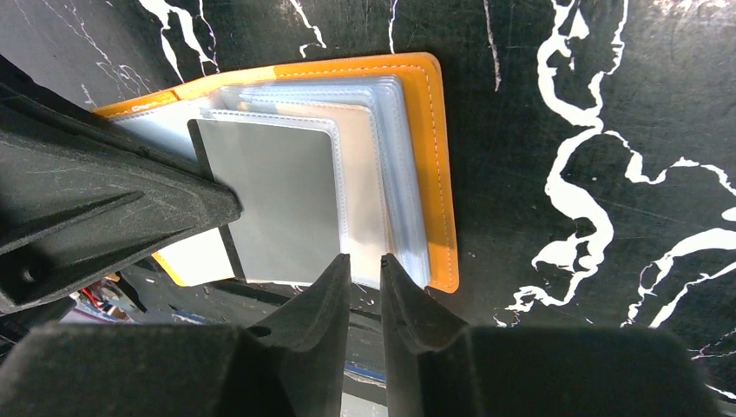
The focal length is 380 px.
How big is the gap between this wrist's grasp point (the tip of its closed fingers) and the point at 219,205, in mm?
62

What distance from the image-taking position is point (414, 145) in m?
0.12

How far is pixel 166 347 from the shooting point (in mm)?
32

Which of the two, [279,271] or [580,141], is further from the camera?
[279,271]

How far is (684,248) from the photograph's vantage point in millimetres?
123

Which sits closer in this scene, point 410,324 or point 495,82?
point 410,324

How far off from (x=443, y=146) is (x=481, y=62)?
0.03m

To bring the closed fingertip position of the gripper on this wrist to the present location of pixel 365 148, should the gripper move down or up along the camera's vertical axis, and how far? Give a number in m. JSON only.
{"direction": "up", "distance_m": 0.040}

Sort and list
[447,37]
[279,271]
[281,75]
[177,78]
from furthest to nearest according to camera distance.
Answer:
[279,271]
[177,78]
[281,75]
[447,37]

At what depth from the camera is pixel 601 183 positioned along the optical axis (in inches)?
4.65

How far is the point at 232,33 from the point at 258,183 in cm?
5.4

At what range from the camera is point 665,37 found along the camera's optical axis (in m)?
0.09

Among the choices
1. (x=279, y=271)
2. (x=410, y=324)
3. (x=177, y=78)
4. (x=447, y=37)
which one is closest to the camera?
(x=410, y=324)

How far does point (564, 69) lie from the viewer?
0.10 meters

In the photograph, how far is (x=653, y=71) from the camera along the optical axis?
0.304 feet

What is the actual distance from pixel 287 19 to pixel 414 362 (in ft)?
0.35

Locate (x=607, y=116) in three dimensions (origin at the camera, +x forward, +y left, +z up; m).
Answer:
(0.104, -0.067, 0.027)

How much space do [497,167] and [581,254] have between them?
0.05 metres

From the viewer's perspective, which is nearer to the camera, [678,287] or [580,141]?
[580,141]

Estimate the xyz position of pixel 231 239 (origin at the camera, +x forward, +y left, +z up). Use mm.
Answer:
(171, 62, -12)

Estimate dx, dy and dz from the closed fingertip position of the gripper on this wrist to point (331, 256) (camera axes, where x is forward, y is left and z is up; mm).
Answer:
(19, 14, -1)

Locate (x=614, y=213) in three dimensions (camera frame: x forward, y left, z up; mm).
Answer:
(123, -81, 0)

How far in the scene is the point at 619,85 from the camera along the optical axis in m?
0.10

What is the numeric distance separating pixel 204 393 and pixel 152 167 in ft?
0.41

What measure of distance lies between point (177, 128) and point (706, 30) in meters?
0.16

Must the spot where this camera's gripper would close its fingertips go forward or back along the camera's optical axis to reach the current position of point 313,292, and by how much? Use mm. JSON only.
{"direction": "back", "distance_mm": 48}

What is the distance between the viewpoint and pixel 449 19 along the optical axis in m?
0.10
